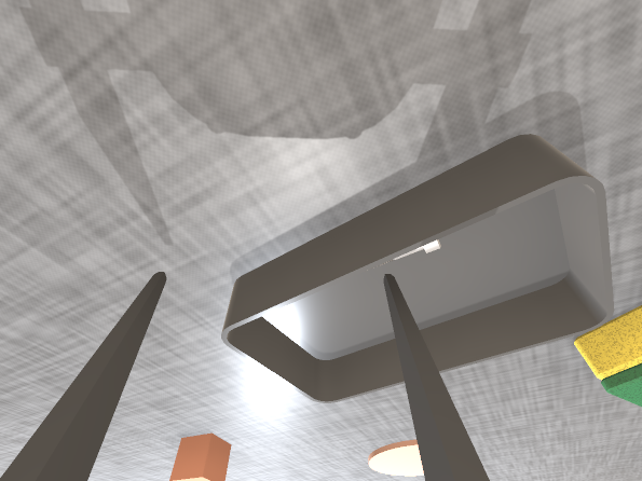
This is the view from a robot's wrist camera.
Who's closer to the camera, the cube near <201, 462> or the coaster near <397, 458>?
cube
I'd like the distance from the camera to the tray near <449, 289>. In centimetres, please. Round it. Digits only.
14
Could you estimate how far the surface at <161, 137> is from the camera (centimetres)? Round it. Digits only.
10
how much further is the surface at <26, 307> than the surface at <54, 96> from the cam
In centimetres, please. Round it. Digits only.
6
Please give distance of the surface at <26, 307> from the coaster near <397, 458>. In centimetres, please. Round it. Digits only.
29
